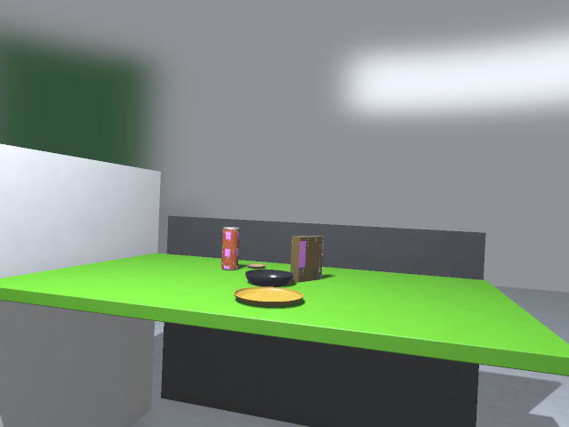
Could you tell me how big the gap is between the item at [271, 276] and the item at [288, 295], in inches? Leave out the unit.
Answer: 2.4
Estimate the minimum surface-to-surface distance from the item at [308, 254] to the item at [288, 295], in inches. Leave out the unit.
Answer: 6.4
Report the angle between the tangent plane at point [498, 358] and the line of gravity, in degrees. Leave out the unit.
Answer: 0
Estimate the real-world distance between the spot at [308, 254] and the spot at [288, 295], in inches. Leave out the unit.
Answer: 9.2
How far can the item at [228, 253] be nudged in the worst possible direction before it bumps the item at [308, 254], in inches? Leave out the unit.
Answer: 8.7
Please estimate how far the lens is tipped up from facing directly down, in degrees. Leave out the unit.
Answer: 89
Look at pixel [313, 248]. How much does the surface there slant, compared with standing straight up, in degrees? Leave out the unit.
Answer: 0
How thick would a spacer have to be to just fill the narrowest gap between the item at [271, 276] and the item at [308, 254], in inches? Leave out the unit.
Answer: 0.4
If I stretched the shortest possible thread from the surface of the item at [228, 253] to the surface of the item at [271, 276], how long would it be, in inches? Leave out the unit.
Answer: 6.2
